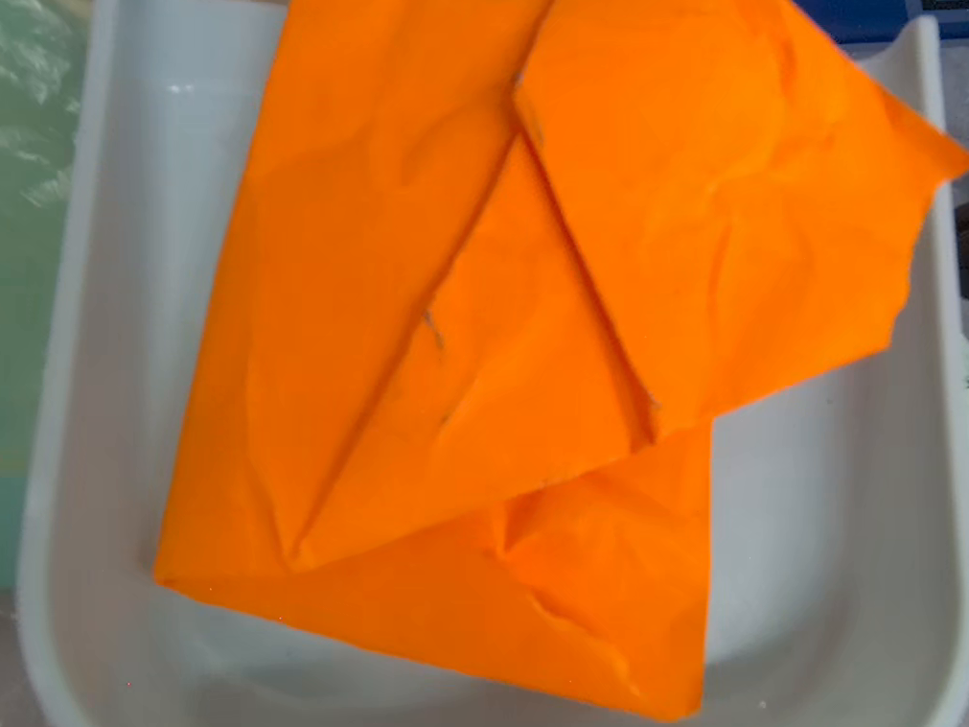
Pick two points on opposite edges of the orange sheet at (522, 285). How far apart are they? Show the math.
Actual size ≈ 7.9 cm
Endpoints: (236, 203), (822, 371)
Apparent size = sqrt((822 - 236)^2 + (371 - 203)^2) = 610 px
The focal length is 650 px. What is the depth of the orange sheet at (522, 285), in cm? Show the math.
Distance from the camera = focal length * actual size / apparent size = 650 * 7.9 / 610 = 8.4 cm
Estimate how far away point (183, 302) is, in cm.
10.4
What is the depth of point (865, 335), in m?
0.083
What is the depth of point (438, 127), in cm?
8.4
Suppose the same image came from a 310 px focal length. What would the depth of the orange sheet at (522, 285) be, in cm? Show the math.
Distance from the camera = focal length * actual size / apparent size = 310 * 7.9 / 610 = 4.0 cm
